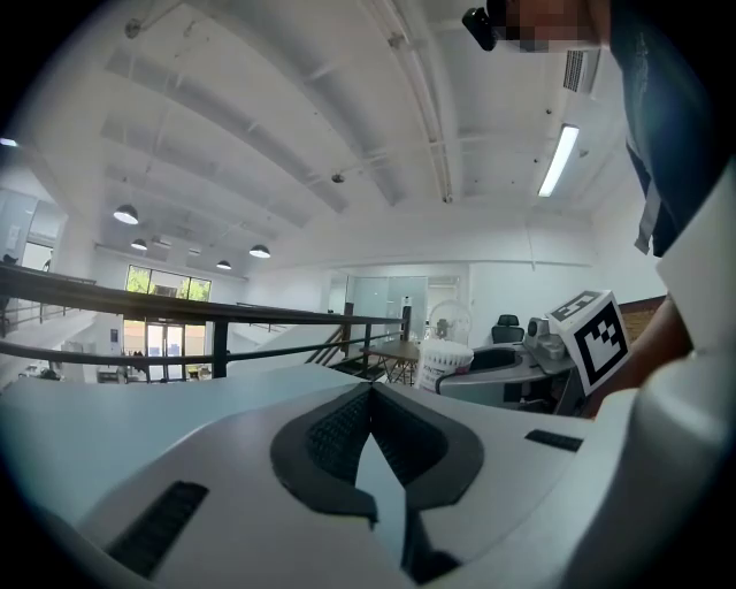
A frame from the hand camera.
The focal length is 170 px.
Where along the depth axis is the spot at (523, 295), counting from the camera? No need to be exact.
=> About 231 cm from the camera.
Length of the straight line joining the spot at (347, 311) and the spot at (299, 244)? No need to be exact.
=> About 262 cm apart.
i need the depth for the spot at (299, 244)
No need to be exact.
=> 481 cm, roughly.
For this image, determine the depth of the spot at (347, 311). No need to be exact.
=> Maybe 380 cm.
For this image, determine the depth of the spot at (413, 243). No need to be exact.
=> The spot at (413, 243) sits about 327 cm away.
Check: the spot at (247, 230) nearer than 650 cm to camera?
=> yes
